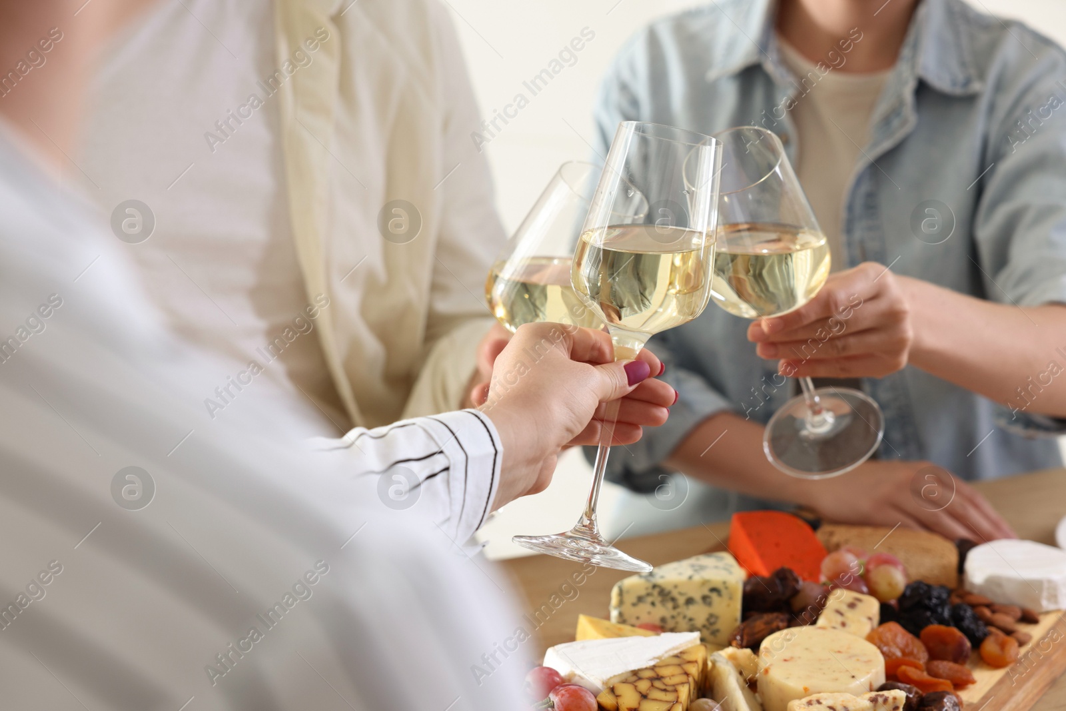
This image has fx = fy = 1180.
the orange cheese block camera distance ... 74.2 cm
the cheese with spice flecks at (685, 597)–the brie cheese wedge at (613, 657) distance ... 9.8 cm
